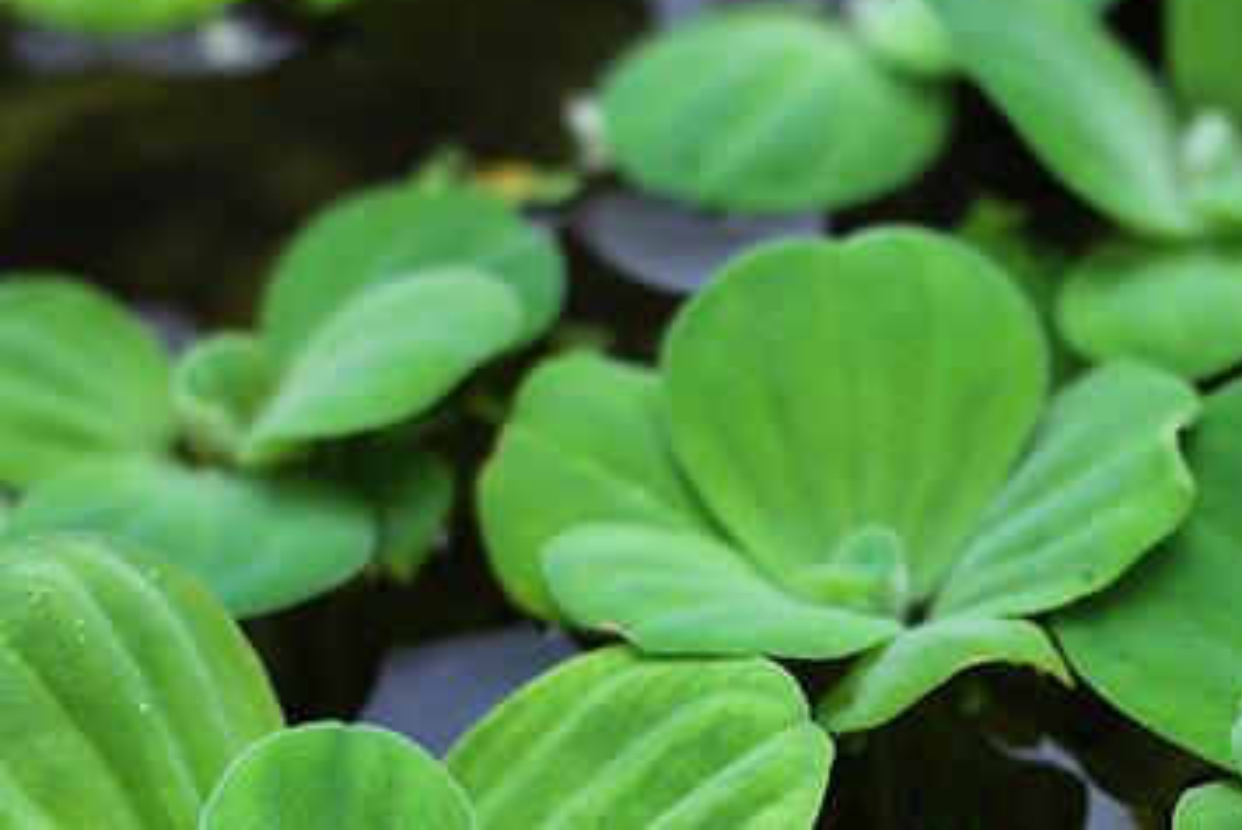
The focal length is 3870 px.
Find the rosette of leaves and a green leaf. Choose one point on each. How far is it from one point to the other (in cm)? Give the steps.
Rosette of leaves: pixel (837, 474), depth ≈ 54.0 cm
Green leaf: pixel (855, 397), depth ≈ 54.2 cm
Difference across the image ≈ 1.1 cm
Depth difference = 54.2 - 54.0 = 0.2 cm
Total distance = √(difference across the image² + depth difference²) = √(1.1² + 0.2²) = 1.1 cm
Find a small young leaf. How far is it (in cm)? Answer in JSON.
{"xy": [1222, 299], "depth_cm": 56.0}
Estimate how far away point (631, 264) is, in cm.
60.1
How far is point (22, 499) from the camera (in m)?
0.550
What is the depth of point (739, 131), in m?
0.609
